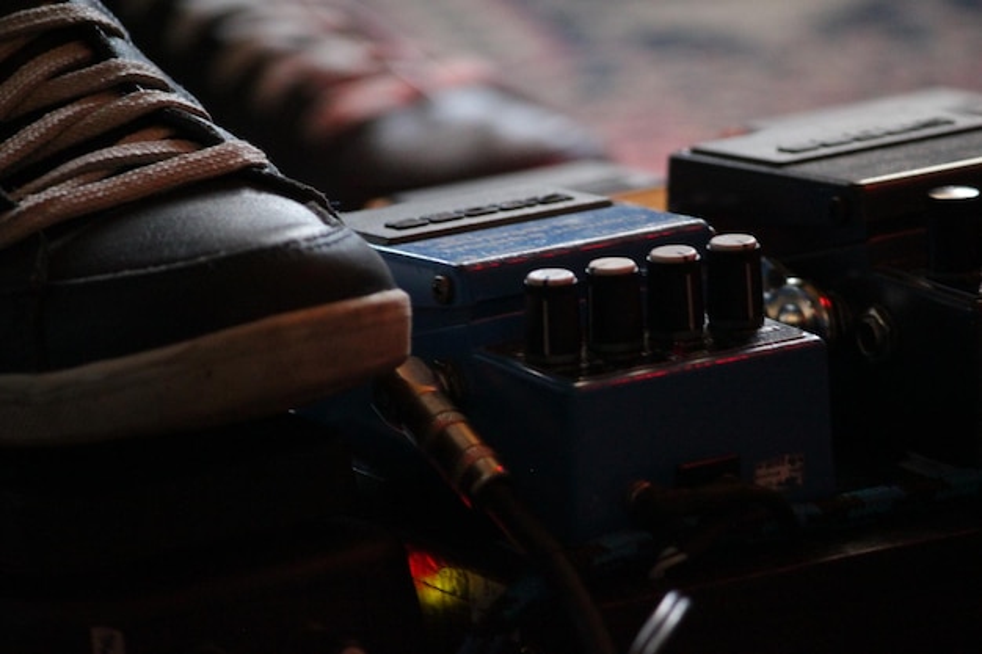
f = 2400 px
size winner the blue pedal casing or the black control knob located at <954, 236>: the blue pedal casing
width of the black control knob located at <954, 236> in scene: 1.2 cm
estimated width of the blue pedal casing: 7.0 cm
the cable connector located at <436, 427>_width: 1.2 cm
required jaw opening for the pedal knob located at <734, 284>: 1.3 cm
